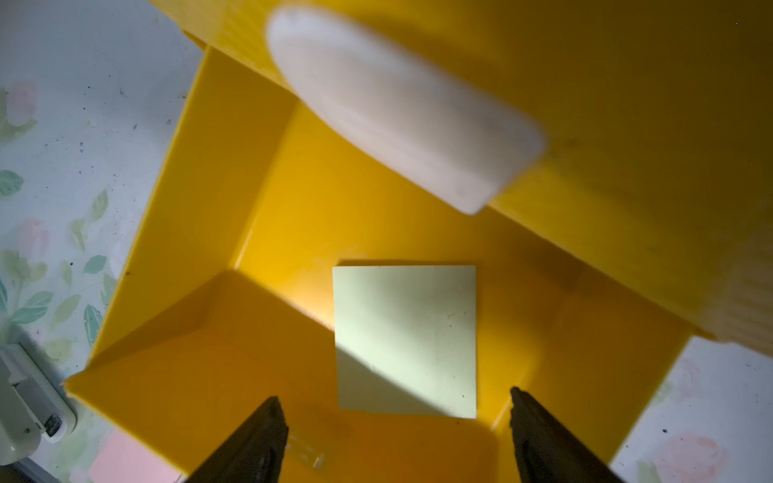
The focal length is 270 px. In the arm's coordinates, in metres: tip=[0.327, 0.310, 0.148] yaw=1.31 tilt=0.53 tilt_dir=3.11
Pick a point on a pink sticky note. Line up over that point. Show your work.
Pink sticky note: at (125, 463)
Where the gripper would land: (404, 356)
Error right in the picture ≈ -0.273 m
Error up in the picture ≈ -0.133 m
Picture right, in the arm's axes = (cos(yaw), sin(yaw)) = (cos(1.31), sin(1.31)) = (0.258, 0.966)
Picture up, in the arm's axes = (-sin(yaw), cos(yaw)) = (-0.966, 0.258)
Move = error right × picture right + error up × picture up = -0.273 × (0.258, 0.966) + (-0.133) × (-0.966, 0.258) = (0.058, -0.298) m
Goal = tip + move = (0.327, 0.310) + (0.058, -0.298) = (0.385, 0.012) m
Length of the move = √(0.058² + (-0.298)²) = 0.304 m
Lined up to begin with (within 0.02 m)? 0.304 ≥ 0.02, so no
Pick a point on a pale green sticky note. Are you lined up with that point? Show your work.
Pale green sticky note: at (404, 309)
Where the gripper would land: (404, 356)
Error right in the picture ≈ 0.000 m
Error up in the picture ≈ 0.025 m
Picture right, in the arm's axes = (cos(yaw), sin(yaw)) = (cos(1.31), sin(1.31)) = (0.258, 0.966)
Picture up, in the arm's axes = (-sin(yaw), cos(yaw)) = (-0.966, 0.258)
Move = error right × picture right + error up × picture up = 0.000 × (0.258, 0.966) + 0.025 × (-0.966, 0.258) = (-0.024, 0.006) m
Goal = tip + move = (0.327, 0.310) + (-0.024, 0.006) = (0.303, 0.316) m
Length of the move = √((-0.024)² + 0.006²) = 0.025 m
Lined up (within 0.02 m)? 0.025 ≥ 0.02, so no
